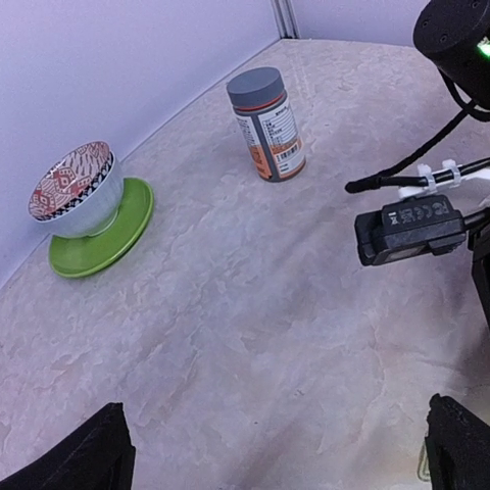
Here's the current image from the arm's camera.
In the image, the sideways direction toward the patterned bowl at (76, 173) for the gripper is left.
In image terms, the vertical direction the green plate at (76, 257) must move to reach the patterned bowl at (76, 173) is up.
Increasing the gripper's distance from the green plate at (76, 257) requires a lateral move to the right.
